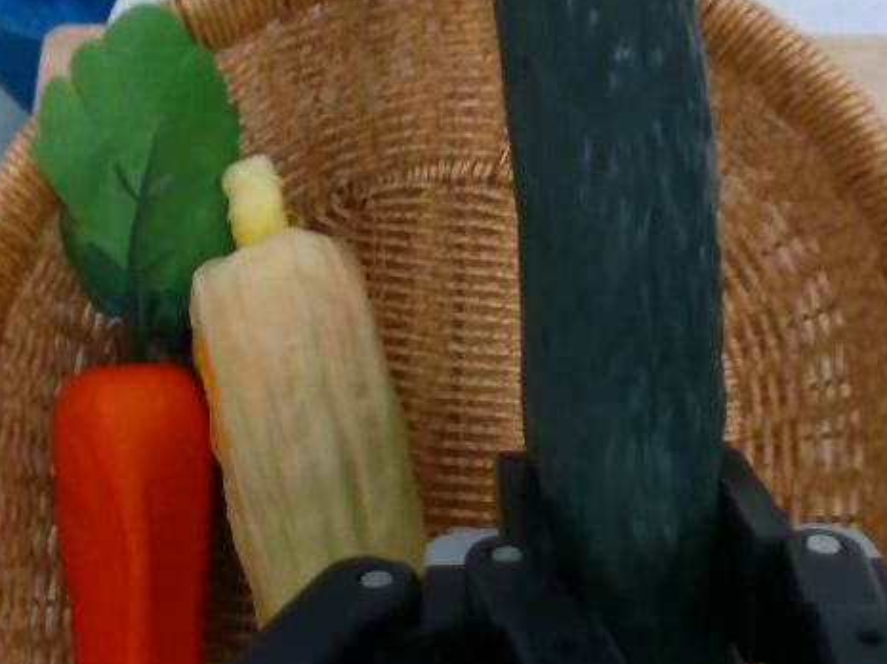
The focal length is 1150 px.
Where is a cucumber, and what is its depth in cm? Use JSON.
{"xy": [617, 311], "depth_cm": 15.7}
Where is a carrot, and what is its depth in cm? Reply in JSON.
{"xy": [130, 540], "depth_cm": 31.2}
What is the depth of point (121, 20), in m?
0.295
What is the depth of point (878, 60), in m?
0.376
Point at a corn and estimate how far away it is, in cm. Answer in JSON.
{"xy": [306, 426], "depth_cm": 30.3}
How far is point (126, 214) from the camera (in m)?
0.320
